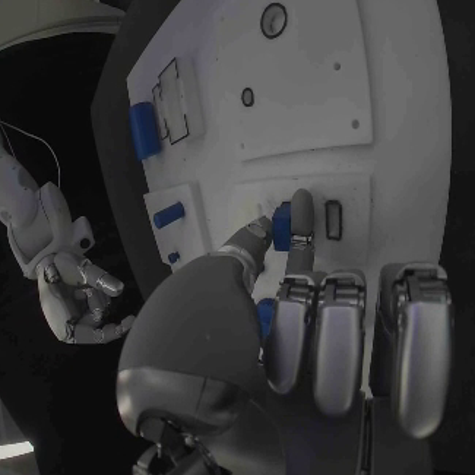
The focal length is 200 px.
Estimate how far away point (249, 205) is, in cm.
17.2
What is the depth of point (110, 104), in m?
0.301
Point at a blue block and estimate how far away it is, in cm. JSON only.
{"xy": [143, 127], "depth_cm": 20.5}
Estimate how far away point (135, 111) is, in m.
0.195
